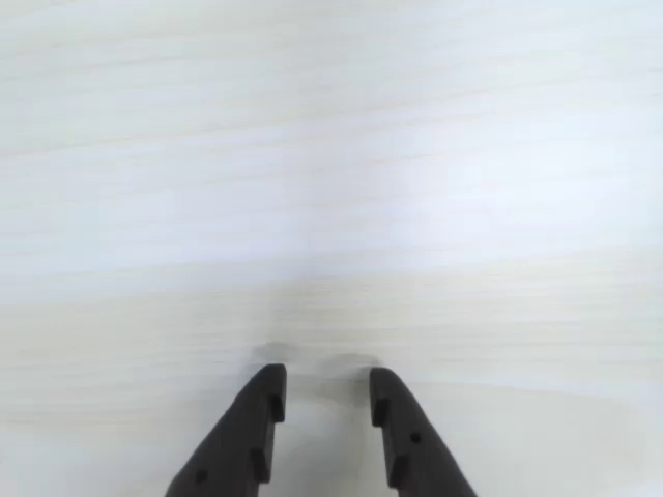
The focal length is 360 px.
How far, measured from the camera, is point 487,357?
126 mm

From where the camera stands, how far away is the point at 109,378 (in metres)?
0.139

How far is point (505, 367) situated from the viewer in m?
0.125

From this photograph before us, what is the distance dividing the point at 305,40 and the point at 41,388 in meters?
0.166

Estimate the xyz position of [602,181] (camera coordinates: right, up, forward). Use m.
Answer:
(0.101, 0.030, 0.121)

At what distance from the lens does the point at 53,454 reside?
142 millimetres

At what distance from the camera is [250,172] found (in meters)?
0.133

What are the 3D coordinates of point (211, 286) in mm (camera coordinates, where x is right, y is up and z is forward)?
(-34, -5, 135)

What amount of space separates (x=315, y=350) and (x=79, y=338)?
92mm

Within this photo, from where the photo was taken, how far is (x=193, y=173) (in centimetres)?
13.5

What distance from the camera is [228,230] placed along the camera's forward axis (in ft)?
0.438

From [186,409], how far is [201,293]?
45mm

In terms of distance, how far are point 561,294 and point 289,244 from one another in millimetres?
95

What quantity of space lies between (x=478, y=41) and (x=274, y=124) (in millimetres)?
76

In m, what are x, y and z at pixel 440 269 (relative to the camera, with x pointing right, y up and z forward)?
(0.049, 0.001, 0.127)

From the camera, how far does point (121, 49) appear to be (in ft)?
0.450

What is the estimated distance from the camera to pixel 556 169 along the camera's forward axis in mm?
123
